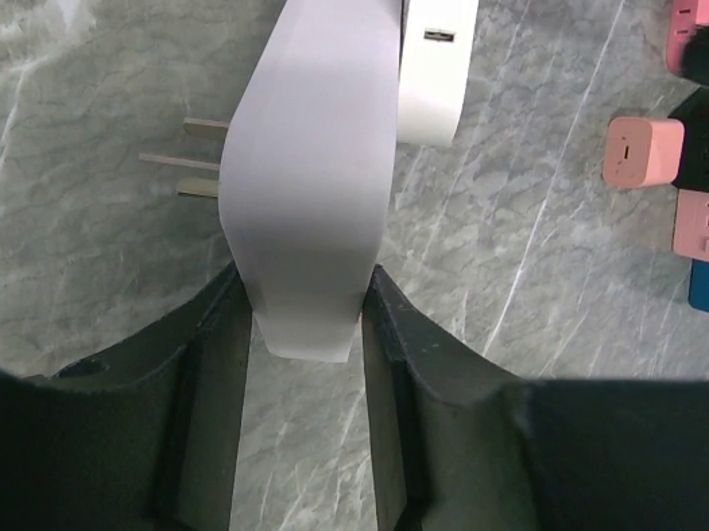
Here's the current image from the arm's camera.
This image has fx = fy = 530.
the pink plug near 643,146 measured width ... 5 cm.
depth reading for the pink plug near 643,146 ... 31 cm.
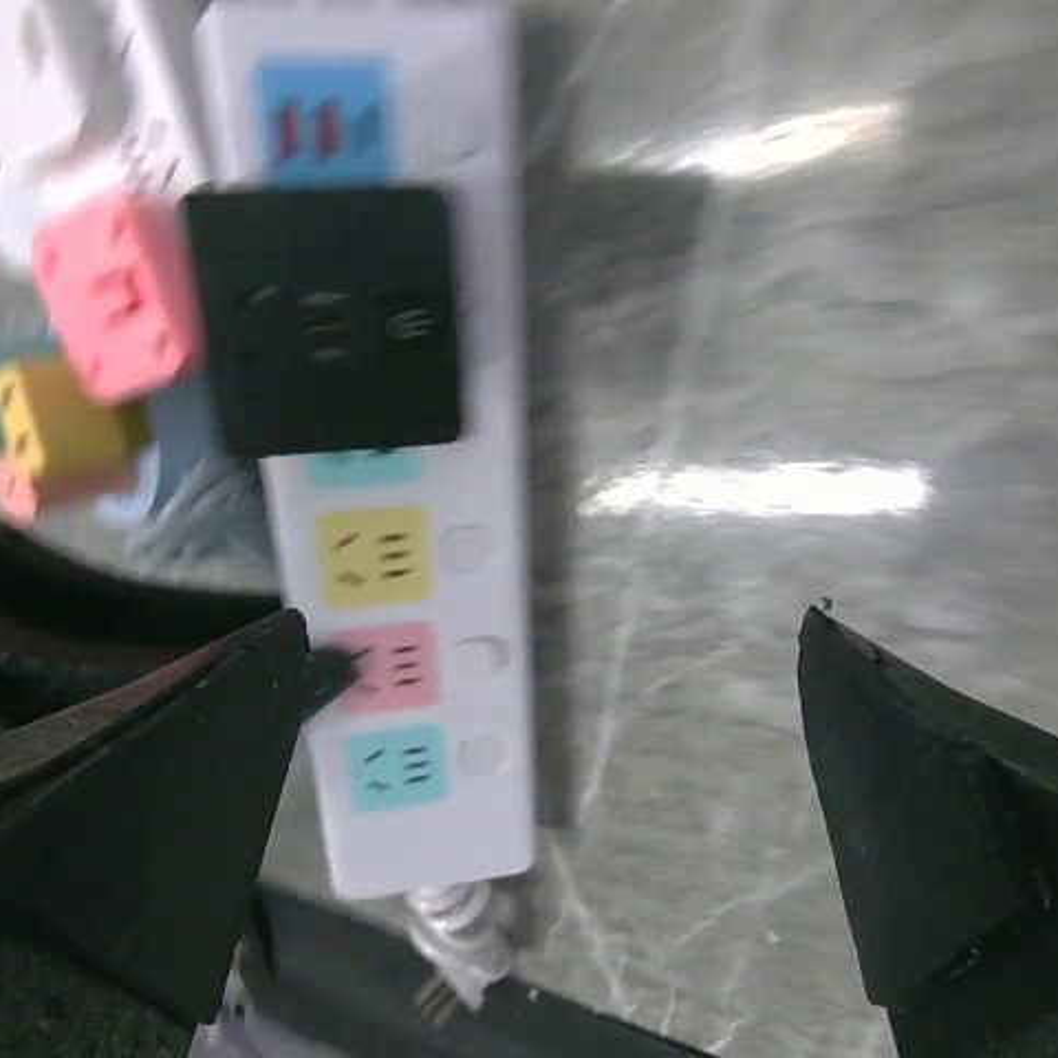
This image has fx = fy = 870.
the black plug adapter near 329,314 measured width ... 5 cm.
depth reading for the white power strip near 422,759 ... 31 cm.
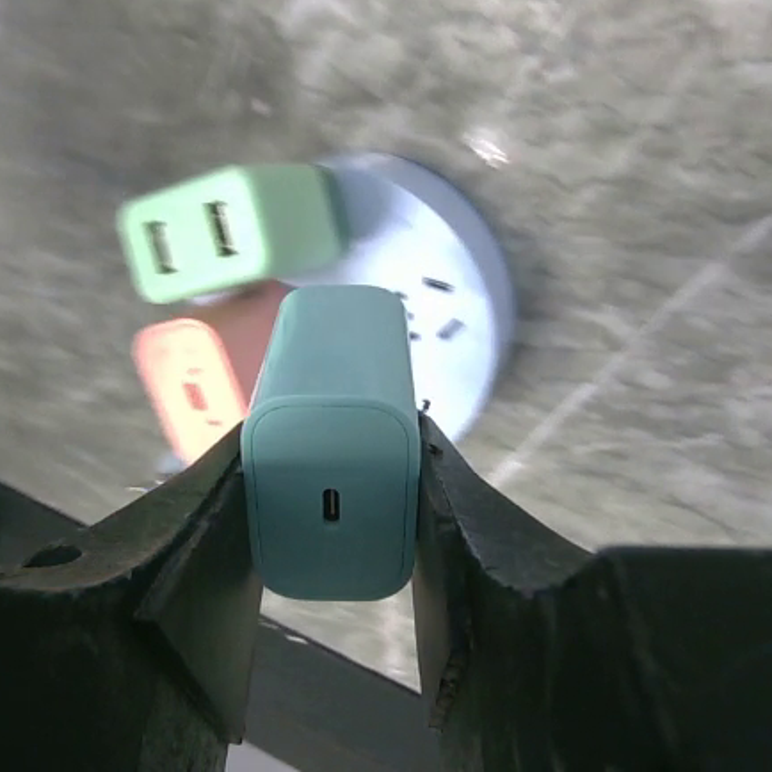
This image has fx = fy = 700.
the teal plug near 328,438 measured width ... 3 cm.
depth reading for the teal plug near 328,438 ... 10 cm.
